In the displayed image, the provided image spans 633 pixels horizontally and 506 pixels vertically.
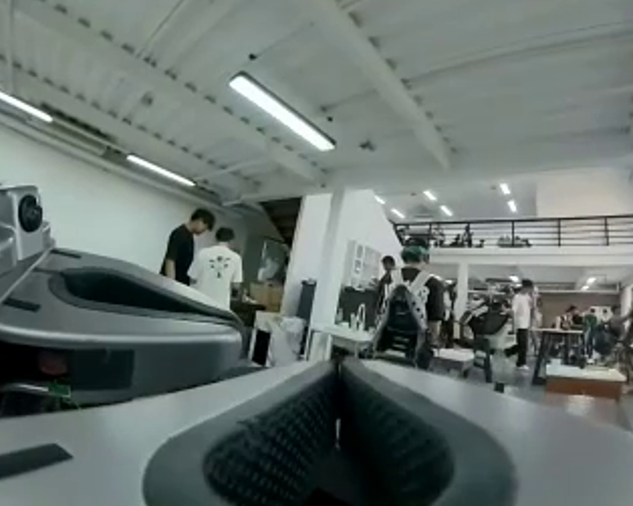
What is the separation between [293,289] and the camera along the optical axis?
4.760 meters

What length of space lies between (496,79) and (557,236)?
4.106m

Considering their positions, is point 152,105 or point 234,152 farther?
point 234,152

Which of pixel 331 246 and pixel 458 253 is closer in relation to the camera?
pixel 331 246

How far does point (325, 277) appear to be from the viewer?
4240mm

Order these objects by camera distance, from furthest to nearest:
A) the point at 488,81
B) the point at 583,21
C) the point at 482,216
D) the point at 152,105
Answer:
the point at 482,216 > the point at 152,105 > the point at 488,81 > the point at 583,21

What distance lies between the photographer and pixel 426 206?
18.110 feet

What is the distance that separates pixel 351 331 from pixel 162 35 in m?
3.854

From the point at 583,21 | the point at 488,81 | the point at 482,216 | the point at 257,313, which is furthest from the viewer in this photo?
the point at 482,216

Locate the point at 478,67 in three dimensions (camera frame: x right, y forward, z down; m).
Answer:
(1.269, 1.909, -1.429)

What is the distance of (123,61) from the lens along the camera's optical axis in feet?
8.150

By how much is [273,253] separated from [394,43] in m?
3.930

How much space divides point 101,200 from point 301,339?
13.227ft

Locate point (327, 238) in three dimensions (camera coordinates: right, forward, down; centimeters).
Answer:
(15.6, 431.0, -19.6)

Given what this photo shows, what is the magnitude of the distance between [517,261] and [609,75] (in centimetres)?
412.2

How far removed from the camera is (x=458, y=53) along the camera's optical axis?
182.8cm

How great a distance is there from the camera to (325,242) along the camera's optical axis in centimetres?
431.7

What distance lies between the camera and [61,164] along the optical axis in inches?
164.92

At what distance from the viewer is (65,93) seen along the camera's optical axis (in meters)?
3.350

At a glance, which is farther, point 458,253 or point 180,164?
point 458,253

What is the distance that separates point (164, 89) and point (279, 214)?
2724mm

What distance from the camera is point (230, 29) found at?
6.671 feet

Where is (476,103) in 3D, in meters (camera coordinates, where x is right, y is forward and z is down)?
(1.460, 2.332, -1.333)
